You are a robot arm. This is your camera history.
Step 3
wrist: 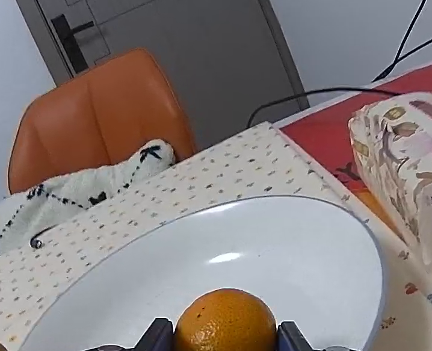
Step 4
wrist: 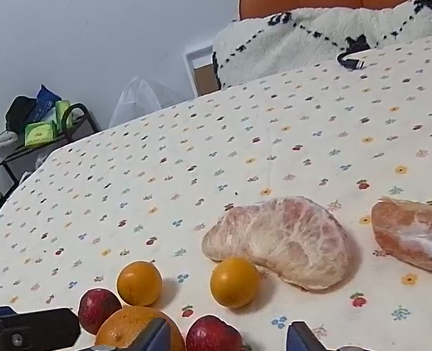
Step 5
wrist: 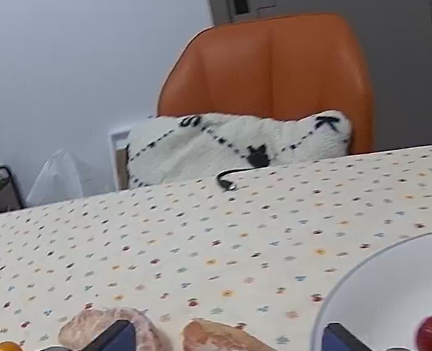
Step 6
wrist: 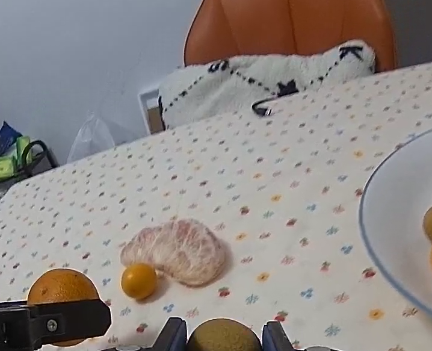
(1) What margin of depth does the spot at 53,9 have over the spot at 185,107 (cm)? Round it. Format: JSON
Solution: {"result_cm": 75}
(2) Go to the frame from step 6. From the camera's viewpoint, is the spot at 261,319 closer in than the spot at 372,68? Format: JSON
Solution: {"result": true}
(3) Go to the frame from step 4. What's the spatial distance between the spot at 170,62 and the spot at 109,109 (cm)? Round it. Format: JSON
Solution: {"result_cm": 36}
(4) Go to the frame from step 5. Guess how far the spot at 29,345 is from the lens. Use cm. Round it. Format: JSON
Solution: {"result_cm": 30}
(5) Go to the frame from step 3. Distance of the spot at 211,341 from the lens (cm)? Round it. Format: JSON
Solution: {"result_cm": 13}
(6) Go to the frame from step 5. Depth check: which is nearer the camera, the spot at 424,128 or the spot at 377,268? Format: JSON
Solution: {"result": "spot at 377,268"}
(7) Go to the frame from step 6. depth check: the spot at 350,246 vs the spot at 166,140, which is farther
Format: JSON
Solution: {"result": "spot at 166,140"}
